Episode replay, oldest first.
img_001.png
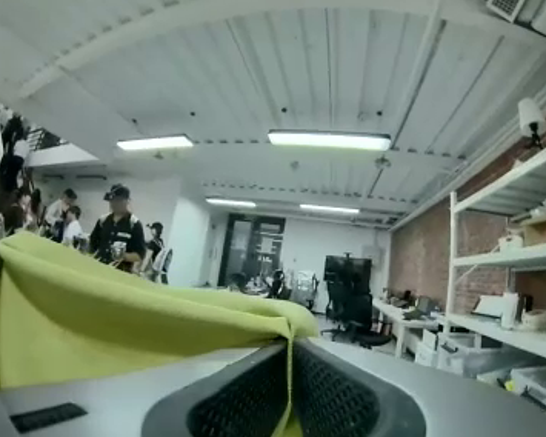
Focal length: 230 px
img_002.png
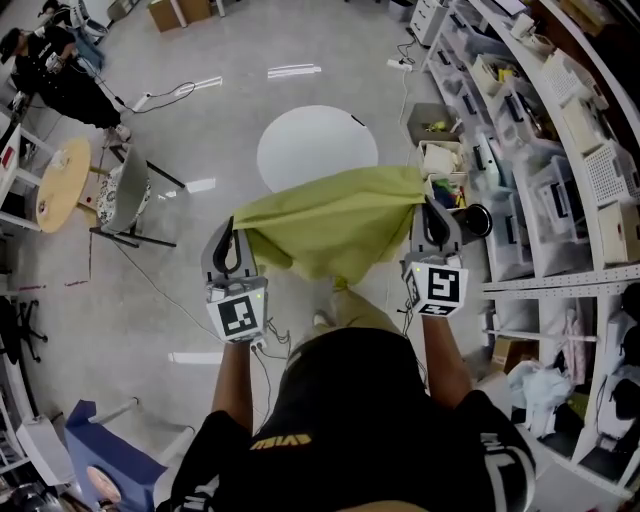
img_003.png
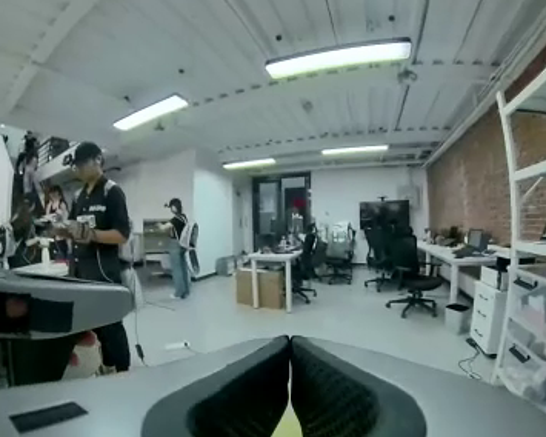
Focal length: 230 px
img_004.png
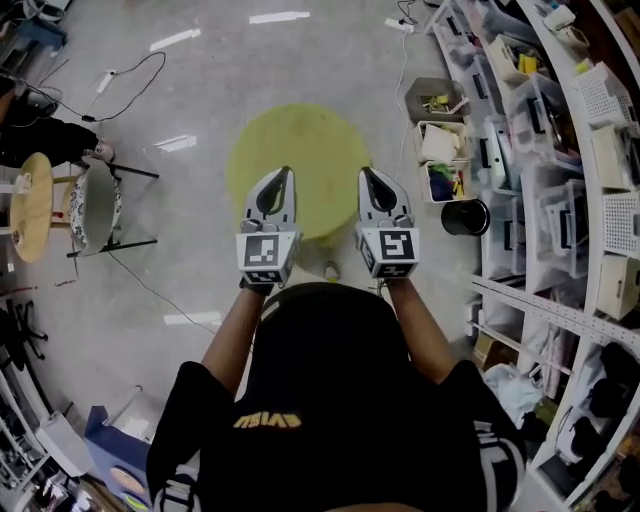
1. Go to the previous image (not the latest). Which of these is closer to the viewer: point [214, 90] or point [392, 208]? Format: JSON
{"answer": "point [214, 90]"}
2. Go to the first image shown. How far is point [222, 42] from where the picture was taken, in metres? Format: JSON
{"answer_m": 1.62}
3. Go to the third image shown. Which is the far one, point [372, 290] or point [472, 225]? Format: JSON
{"answer": "point [372, 290]"}
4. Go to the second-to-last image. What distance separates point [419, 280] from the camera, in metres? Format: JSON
{"answer_m": 2.35}
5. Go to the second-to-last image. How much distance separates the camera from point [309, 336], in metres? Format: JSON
{"answer_m": 2.15}
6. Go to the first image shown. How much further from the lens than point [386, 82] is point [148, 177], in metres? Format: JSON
{"answer_m": 3.35}
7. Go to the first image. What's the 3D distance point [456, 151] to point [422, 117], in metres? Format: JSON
{"answer_m": 0.84}
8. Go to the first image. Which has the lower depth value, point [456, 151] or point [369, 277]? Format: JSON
{"answer": "point [456, 151]"}
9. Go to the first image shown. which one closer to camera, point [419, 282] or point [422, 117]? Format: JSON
{"answer": "point [422, 117]"}
